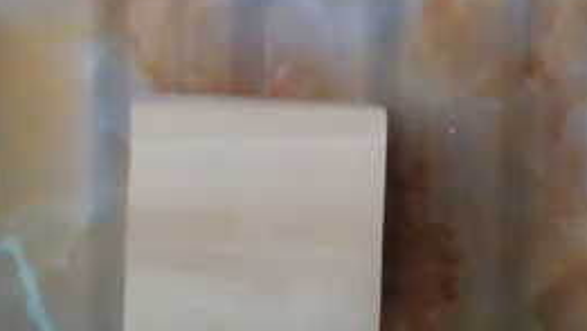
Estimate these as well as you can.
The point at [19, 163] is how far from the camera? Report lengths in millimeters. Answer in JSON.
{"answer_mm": 296}
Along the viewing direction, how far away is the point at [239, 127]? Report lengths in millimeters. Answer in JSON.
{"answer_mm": 238}
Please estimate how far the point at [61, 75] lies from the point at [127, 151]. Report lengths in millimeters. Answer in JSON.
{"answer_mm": 29}
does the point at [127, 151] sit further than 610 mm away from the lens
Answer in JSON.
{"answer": false}
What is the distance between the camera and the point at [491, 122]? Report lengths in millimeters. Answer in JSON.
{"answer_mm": 294}
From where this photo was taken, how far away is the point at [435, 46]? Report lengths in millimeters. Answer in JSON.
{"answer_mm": 292}
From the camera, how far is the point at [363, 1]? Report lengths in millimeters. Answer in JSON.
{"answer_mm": 291}
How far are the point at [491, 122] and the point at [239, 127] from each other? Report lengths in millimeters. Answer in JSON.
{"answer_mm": 90}
